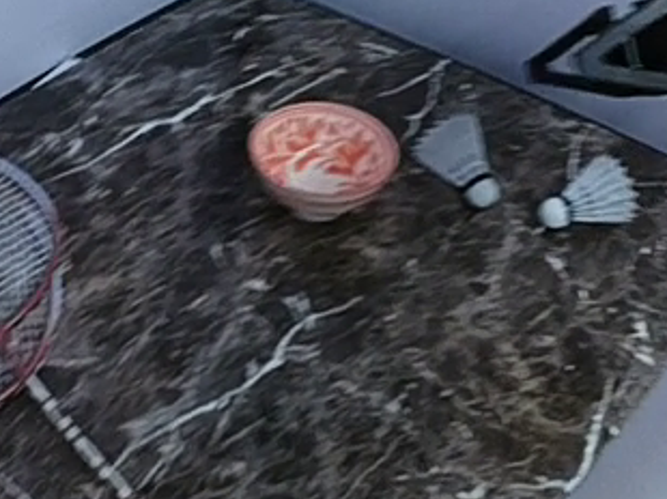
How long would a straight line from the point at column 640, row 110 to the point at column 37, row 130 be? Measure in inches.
About 24.9 in
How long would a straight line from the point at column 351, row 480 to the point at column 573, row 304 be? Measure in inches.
About 9.3 in
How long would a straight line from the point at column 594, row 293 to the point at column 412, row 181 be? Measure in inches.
About 7.3 in
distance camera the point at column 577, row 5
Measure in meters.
About 0.756 m
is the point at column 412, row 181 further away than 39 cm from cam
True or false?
True
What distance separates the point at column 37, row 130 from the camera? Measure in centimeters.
About 63.5 cm
